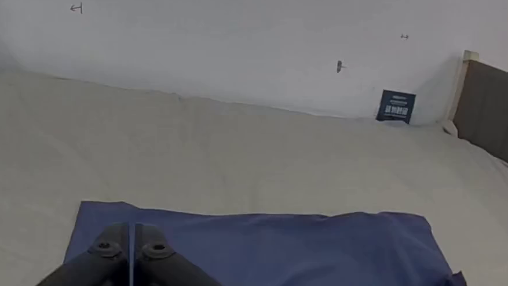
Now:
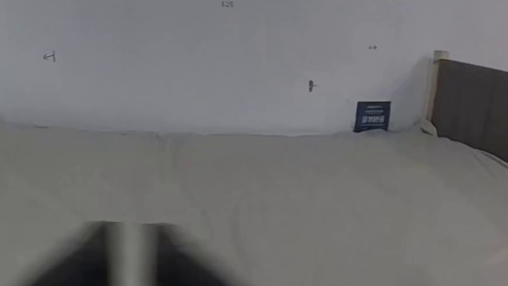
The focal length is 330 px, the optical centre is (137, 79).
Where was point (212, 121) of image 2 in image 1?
[236, 90]
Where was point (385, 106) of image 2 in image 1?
[410, 98]
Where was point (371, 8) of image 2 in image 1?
out of view
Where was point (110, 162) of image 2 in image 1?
[131, 119]
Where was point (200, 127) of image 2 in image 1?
[223, 95]
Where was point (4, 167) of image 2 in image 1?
[23, 116]
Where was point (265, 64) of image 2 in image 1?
[295, 39]
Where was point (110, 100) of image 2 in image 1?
[135, 57]
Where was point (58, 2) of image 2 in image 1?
out of view
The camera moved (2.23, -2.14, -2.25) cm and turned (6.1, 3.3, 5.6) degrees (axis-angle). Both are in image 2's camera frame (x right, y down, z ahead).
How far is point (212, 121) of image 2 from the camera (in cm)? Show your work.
In image 1: (236, 90)
Lens distortion: small
Without the rotation = (236, 90) rotated by (-6.1, -3.3, -5.6) degrees = (219, 116)
Disparity in x = 219 - 212 = 7 px, too small to triangulate
Estimated depth ~ 117.5 cm
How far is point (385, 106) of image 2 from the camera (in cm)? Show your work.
In image 1: (410, 98)
Lens distortion: too large to triangulate
Estimated depth ~ 110.1 cm
